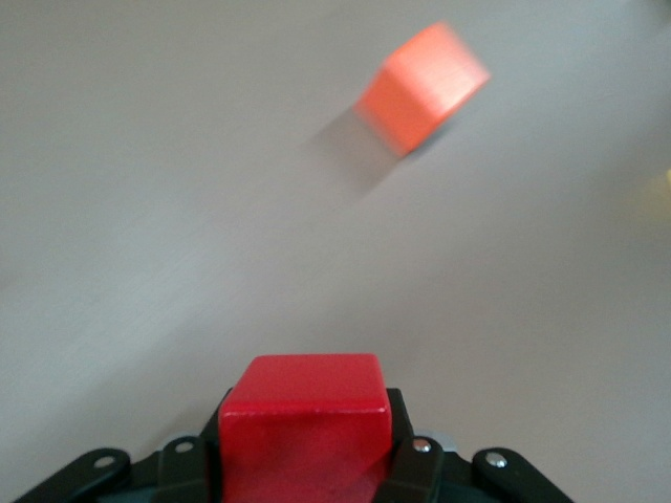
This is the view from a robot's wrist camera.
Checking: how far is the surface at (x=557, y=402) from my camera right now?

271 mm

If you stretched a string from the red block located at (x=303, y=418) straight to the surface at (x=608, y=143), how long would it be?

393 mm

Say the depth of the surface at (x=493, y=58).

342 mm

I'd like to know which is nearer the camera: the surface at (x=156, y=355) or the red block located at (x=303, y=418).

The red block located at (x=303, y=418)

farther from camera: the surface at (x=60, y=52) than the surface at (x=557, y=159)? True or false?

False

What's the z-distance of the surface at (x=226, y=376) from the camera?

202 mm

